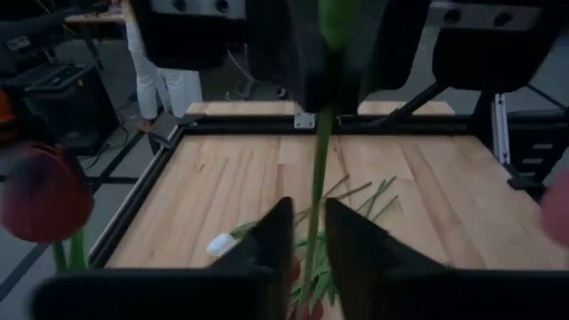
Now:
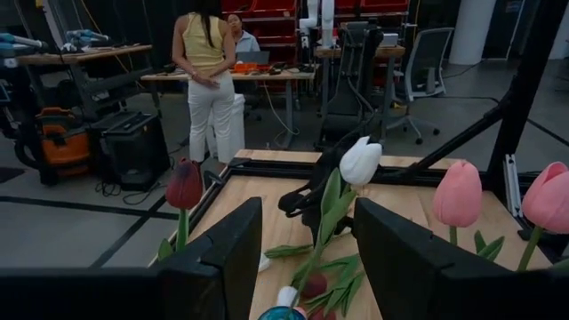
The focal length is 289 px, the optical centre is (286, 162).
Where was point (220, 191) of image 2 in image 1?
[170, 157]
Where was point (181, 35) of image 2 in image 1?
out of view
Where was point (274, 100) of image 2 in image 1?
[230, 44]
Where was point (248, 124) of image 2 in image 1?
[204, 72]
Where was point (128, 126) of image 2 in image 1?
[57, 81]
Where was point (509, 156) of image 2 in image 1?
[499, 97]
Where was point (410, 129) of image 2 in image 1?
hidden
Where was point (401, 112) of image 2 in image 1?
hidden
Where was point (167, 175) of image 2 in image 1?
[117, 135]
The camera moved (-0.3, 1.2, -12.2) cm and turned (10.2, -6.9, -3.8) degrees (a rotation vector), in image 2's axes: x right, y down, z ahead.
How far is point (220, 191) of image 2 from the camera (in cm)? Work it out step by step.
Same point in image 1: (170, 157)
Lens distortion: small
With the camera's turn undone = (170, 157) rotated by (-10.2, 6.9, 3.8) degrees = (207, 202)
Shift in x = 207 - 220 = -13 px
Pixels from centre = 207 - 286 = -79 px
Depth = (focal length * move right - pixels from centre * move ahead) / shift = (289 * (-0.3) - (-79) * (-12.2)) / (-13) = (-86.7 - 963.8) / (-13) = -1050.5 / (-13) = 80.8 cm
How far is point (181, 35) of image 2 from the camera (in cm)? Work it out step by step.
Same point in image 1: out of view, so can't triangulate
Depth by eye: about 201.3 cm
